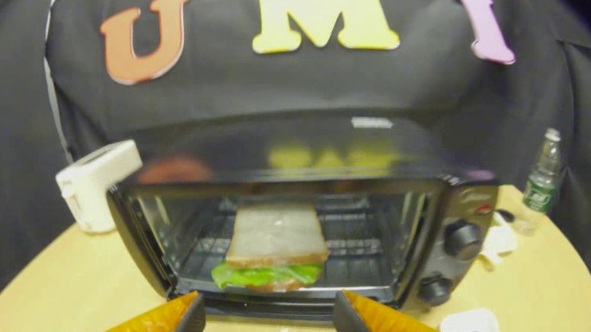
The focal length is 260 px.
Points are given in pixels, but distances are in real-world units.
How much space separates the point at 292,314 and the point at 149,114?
62.9cm

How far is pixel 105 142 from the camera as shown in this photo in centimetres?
61.1

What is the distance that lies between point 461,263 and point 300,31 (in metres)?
0.594

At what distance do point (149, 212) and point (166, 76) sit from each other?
0.495 metres

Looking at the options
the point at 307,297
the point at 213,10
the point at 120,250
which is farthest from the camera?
the point at 213,10

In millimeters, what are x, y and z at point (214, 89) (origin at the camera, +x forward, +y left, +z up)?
(577, 189, 216)

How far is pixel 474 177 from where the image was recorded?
0.166 m

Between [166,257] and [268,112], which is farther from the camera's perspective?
[268,112]

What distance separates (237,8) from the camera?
513mm

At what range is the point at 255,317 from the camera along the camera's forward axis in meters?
0.234

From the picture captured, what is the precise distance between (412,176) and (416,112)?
0.489m

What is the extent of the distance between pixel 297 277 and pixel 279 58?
522 millimetres

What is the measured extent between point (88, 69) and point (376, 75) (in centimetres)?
80.8

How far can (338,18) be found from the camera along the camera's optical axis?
0.518 metres

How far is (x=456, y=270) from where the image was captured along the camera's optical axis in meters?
0.195

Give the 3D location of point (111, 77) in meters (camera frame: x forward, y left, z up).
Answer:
(0.549, 0.505, 0.313)

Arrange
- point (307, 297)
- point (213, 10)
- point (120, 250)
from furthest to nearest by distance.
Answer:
1. point (213, 10)
2. point (120, 250)
3. point (307, 297)

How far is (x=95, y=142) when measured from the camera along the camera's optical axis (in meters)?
0.611

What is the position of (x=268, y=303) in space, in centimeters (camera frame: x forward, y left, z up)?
(24.1, 2.6, -17.0)

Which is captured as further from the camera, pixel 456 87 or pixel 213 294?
pixel 456 87

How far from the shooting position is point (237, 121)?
598 mm

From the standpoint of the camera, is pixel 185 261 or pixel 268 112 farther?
pixel 268 112

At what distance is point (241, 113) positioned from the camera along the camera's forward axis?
0.594 meters
